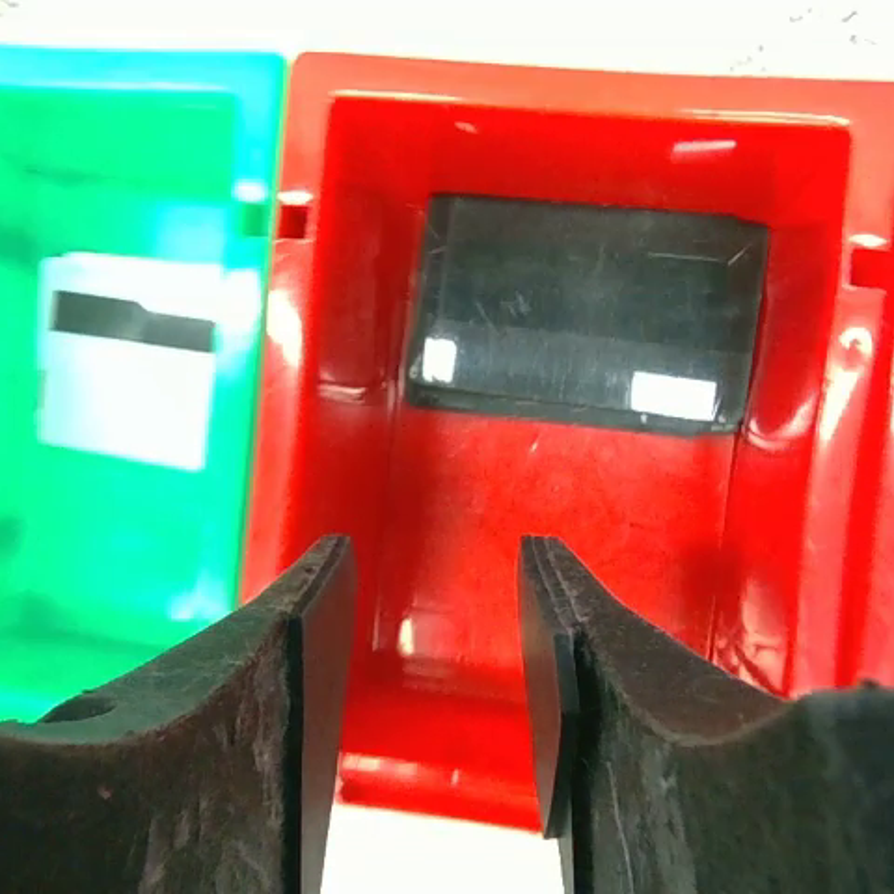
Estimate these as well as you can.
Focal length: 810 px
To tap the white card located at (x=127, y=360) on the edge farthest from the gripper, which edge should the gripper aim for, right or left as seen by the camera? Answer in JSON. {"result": "left"}
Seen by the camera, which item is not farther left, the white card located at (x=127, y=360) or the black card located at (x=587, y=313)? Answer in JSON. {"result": "the black card"}
